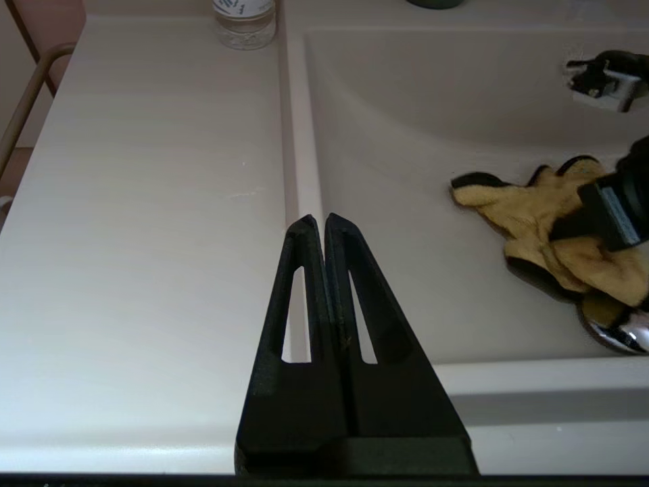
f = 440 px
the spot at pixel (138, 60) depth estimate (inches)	16.8
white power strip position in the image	Can't see any white power strip.
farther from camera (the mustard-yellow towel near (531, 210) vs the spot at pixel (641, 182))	mustard-yellow towel near (531, 210)
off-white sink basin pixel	(424, 134)
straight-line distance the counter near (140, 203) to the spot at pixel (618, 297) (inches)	15.3
